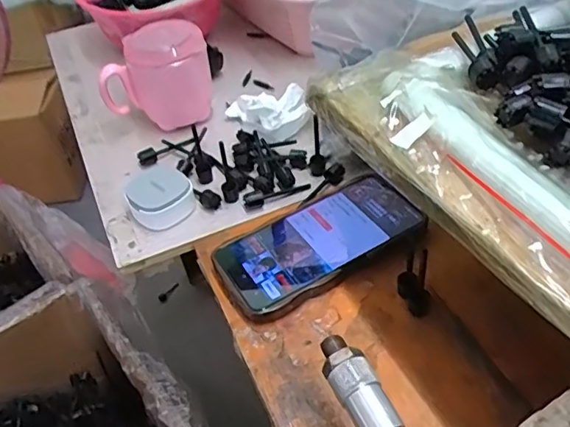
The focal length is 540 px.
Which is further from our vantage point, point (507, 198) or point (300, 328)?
point (300, 328)

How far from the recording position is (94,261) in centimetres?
104.0

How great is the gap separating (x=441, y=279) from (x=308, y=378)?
0.409 feet

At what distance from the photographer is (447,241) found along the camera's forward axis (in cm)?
42.3

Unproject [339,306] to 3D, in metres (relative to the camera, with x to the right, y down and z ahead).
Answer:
(0.040, 0.069, 0.396)

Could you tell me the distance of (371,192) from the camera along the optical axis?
45.9cm

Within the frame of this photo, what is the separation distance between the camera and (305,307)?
39.6cm

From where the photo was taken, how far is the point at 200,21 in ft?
2.171

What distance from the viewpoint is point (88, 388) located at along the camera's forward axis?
2.745 feet

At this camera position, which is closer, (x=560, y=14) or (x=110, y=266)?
(x=560, y=14)

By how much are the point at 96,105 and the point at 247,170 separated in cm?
20.9

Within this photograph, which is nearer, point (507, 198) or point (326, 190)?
point (507, 198)

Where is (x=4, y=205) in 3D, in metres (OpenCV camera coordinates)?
(-0.488, -0.013, 0.935)

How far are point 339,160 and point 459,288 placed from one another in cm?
16.9

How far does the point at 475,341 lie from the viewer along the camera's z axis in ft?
1.196

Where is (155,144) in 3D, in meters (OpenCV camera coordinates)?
(-0.132, -0.070, 0.546)

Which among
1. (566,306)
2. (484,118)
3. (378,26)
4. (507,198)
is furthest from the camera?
(378,26)

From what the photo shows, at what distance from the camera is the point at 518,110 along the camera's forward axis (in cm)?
28.4

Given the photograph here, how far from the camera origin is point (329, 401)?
34.5 cm

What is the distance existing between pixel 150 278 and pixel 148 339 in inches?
19.37

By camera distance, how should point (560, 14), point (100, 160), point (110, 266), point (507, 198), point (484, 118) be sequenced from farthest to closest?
1. point (110, 266)
2. point (100, 160)
3. point (560, 14)
4. point (484, 118)
5. point (507, 198)

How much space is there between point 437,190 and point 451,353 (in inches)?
5.37

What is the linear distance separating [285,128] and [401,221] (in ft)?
0.510
